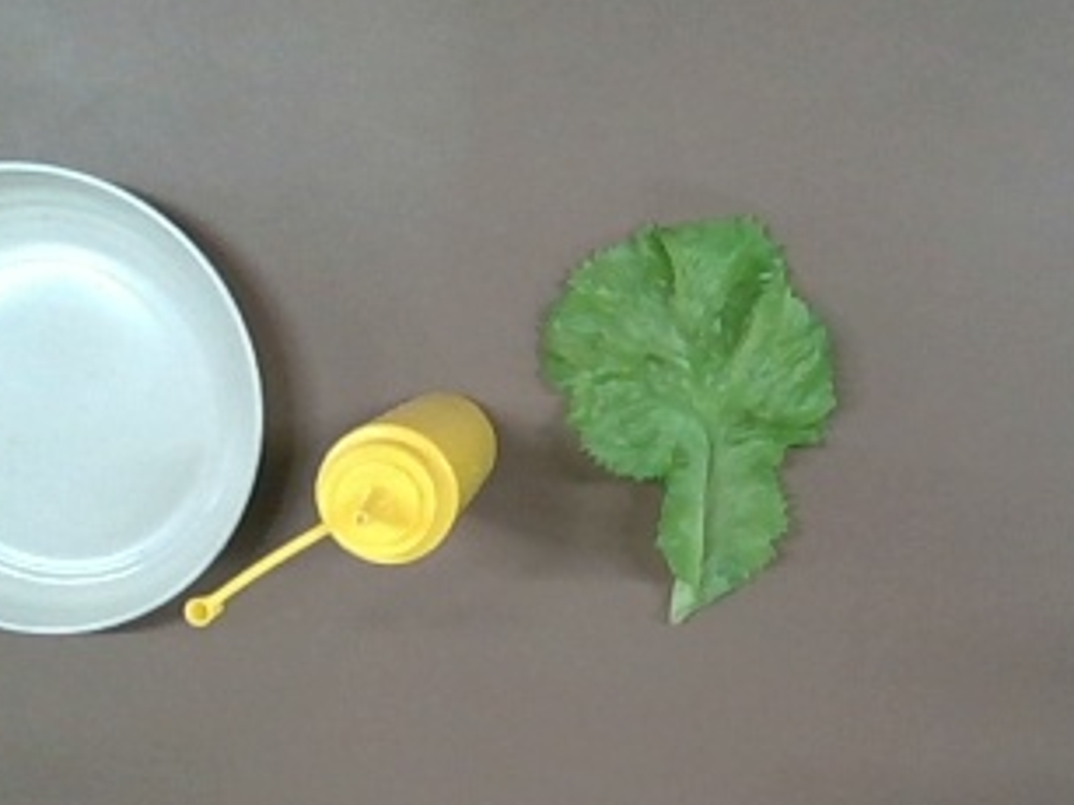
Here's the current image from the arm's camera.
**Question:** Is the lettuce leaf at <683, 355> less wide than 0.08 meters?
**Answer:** No

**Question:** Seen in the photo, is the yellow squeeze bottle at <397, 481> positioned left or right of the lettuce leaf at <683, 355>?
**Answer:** Left

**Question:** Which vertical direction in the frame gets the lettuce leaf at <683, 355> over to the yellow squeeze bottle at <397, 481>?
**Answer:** Down

